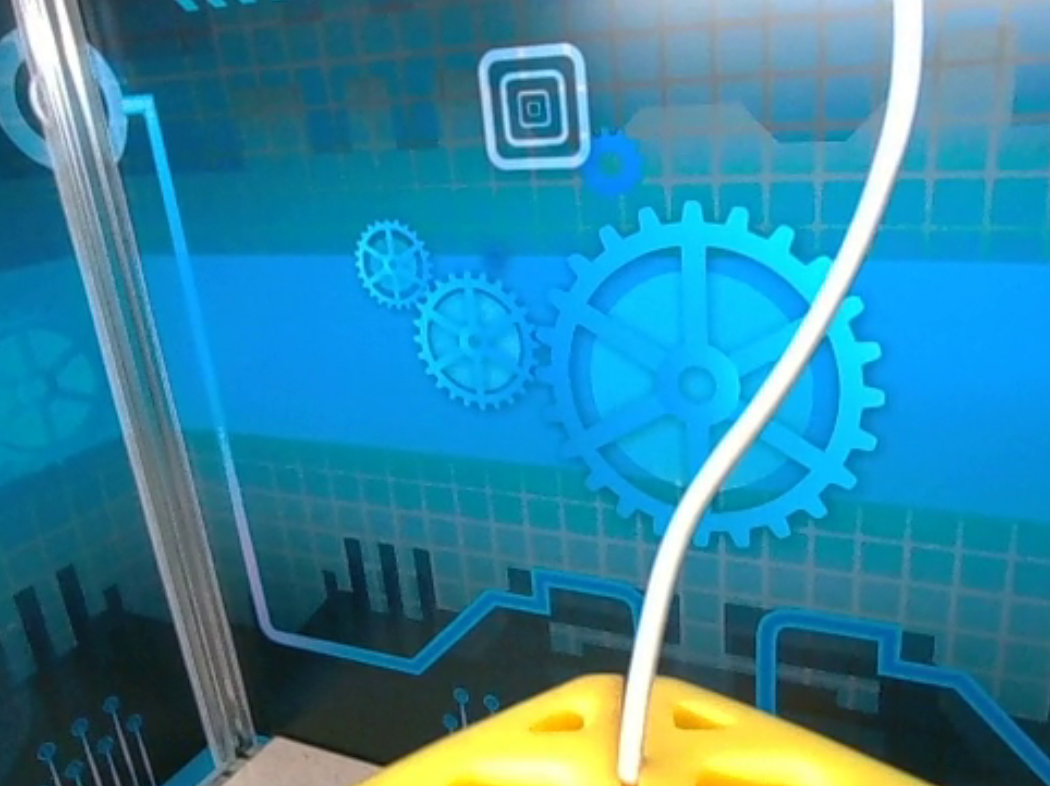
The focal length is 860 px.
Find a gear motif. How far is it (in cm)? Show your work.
Position in the image: (473, 325)
Edges: (429, 293), (524, 389)
Size in pixels = √((524 - 429)² + (389 - 293)²) = 135 px
Real size ≈ 12.1 cm
Distance = focal length × real size / size in pixels = 860 × 12.1 / 135 = 77.1 cm
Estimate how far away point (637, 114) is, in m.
0.635
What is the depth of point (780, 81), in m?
0.589
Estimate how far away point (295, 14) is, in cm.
71.6
